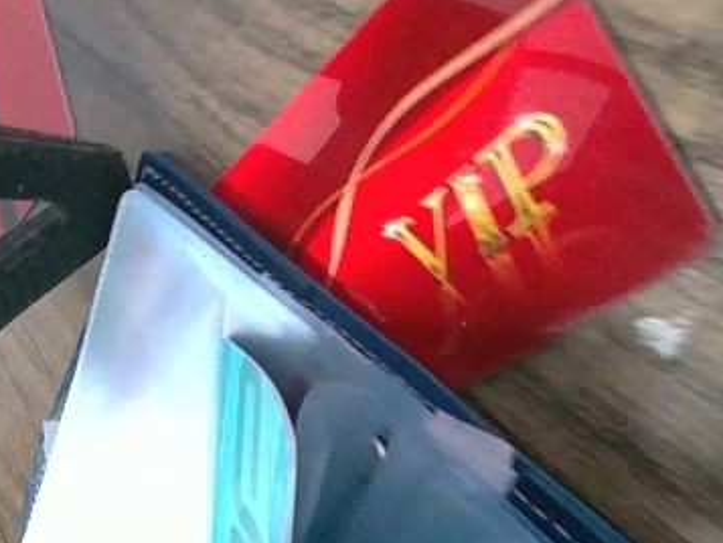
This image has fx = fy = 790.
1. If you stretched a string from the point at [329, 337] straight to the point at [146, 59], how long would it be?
Around 8.3 cm
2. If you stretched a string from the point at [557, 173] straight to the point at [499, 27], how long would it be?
Around 2.1 cm
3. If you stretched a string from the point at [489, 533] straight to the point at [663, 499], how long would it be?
Around 1.9 cm
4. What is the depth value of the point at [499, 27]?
Around 10.3 cm
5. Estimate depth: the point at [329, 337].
Around 11.2 cm
